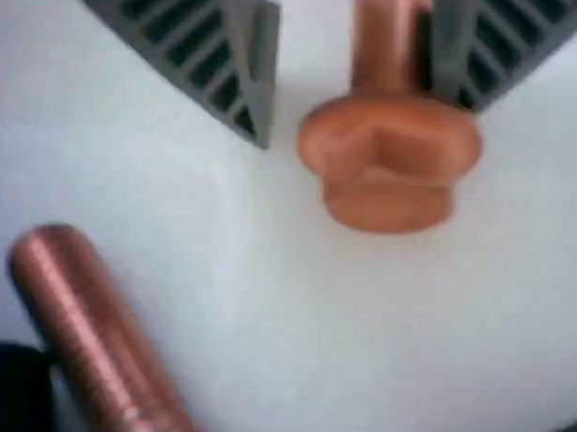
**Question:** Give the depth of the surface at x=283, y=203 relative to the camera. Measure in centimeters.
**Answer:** It's 13.2cm away.

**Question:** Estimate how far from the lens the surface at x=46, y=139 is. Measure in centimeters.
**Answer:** I'd estimate 12.8cm.

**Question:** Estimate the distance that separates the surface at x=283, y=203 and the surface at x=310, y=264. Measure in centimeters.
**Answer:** They're about 2.2cm apart.

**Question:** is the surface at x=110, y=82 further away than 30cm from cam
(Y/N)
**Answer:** N.

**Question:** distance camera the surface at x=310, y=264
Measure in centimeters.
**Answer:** Depth: 13.7cm.

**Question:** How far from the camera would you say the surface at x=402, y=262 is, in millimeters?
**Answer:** About 136mm from the camera.

